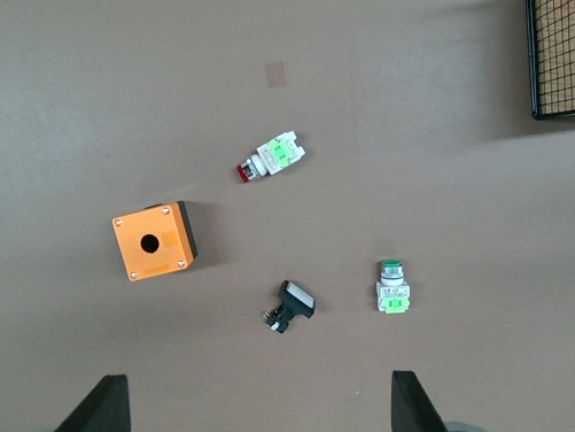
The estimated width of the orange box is 8.5 cm.
